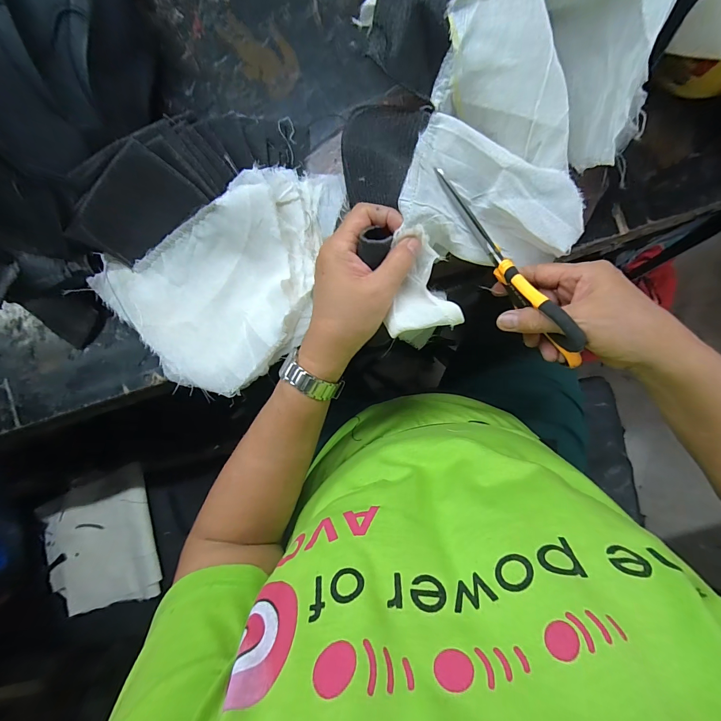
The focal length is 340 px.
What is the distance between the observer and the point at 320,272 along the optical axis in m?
0.269

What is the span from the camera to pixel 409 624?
0.181 meters

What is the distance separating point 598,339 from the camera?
0.251 metres

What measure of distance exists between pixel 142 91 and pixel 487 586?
1.669ft

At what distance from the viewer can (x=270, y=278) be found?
1.119ft

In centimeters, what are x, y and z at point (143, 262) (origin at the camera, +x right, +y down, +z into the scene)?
(-21.5, -9.7, 33.9)

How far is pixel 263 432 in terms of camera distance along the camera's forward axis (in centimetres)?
29.2

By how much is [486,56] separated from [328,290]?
20.7cm

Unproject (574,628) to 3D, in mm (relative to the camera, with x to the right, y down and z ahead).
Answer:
(97, 121, 154)

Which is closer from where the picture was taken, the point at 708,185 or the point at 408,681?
the point at 408,681

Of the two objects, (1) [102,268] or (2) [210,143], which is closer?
(2) [210,143]

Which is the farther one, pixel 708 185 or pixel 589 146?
pixel 708 185

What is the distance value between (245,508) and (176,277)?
0.233m

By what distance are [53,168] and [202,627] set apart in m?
0.370

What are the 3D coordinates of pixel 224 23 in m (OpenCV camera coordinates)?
(-0.141, -0.350, 0.355)

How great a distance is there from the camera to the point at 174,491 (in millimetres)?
601

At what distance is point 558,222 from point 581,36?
5.09 inches

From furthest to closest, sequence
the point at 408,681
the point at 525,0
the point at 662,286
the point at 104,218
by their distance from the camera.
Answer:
the point at 662,286
the point at 104,218
the point at 525,0
the point at 408,681

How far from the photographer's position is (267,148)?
1.098 feet

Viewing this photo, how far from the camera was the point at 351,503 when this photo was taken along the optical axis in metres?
0.251

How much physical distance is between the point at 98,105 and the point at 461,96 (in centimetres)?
30.7

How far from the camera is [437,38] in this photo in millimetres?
254

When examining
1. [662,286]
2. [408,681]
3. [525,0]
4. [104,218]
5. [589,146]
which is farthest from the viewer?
[662,286]
